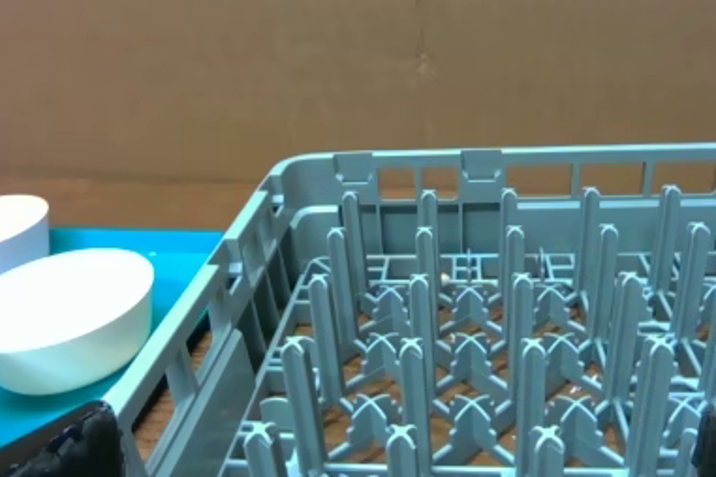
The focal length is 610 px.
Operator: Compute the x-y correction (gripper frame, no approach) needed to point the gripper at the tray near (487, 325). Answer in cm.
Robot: right: 5.0, down: 16.5
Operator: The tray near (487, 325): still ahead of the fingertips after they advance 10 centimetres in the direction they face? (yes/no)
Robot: Yes
